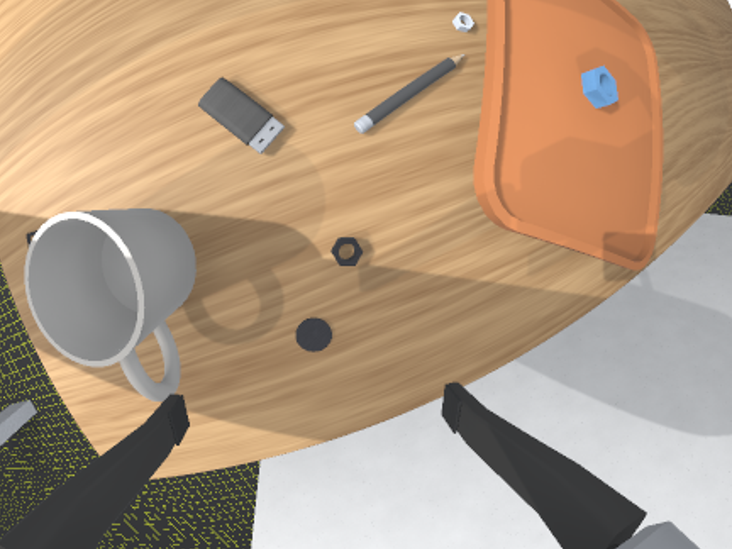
- Does the tray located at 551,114 lie on the left-hand or right-hand side of the gripper?
- Right.
- how to center the jaws on the nut located at 593,87? left or right, up or down, how much
A rough figure will do.
- Right by 9 in, up by 7 in.
- Hey, is the nut located at 353,258 within 3 in of your fingertips right now? Answer yes or no.
- No.
- Along the gripper's pointing direction, how far is the fingertip plane from the pen? A rough figure will do.
- 3 in.
